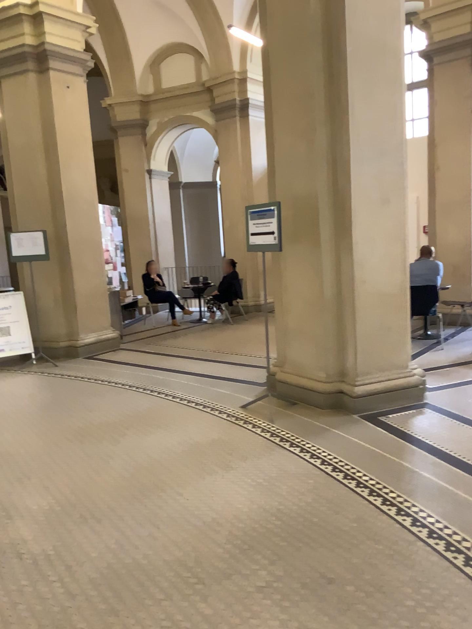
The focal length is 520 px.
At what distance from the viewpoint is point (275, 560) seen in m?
2.47

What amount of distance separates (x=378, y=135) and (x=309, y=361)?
201cm

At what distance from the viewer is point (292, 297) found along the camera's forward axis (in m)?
4.61

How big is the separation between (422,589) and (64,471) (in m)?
2.43

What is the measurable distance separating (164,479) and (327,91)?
329 cm

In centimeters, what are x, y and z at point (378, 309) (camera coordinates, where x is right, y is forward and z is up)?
(122, 451, 3)

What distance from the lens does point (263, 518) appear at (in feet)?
9.36

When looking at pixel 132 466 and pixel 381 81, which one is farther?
pixel 381 81

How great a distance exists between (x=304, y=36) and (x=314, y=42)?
0.37 feet

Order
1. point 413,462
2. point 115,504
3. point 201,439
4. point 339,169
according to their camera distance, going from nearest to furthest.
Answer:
1. point 115,504
2. point 413,462
3. point 201,439
4. point 339,169

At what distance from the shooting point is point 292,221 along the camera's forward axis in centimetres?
450

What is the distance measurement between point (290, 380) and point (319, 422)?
25.1 inches

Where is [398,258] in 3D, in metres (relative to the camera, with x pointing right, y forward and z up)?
(1.41, 4.56, 0.48)

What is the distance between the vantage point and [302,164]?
14.6ft

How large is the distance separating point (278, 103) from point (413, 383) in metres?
2.75

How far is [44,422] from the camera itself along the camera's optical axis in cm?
462

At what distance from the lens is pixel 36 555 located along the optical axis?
8.69 ft

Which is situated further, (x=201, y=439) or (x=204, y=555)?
(x=201, y=439)

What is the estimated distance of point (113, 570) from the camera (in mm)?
2479

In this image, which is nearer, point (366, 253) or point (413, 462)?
point (413, 462)

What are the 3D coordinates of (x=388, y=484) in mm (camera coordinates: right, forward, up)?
(910, 3135, -1030)

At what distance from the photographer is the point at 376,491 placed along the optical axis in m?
3.06

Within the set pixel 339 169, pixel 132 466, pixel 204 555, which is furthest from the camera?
pixel 339 169
